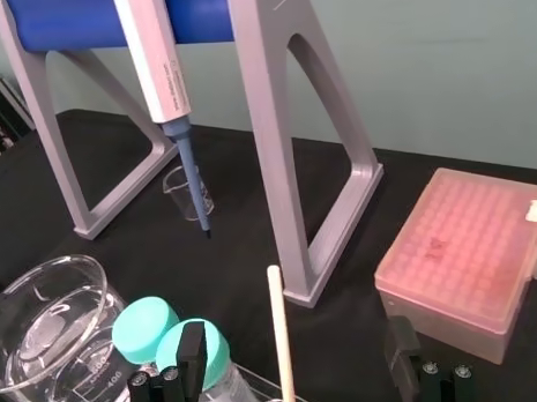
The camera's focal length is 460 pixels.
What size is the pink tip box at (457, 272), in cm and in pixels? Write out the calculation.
Real size ≈ 12.4 cm
Opposite edges: (430, 335), (500, 179)
Size in pixels = √((500 - 430)² + (335 - 179)²) = 171 px
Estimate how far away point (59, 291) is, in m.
0.311
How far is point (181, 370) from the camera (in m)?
0.153
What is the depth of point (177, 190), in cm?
46.7
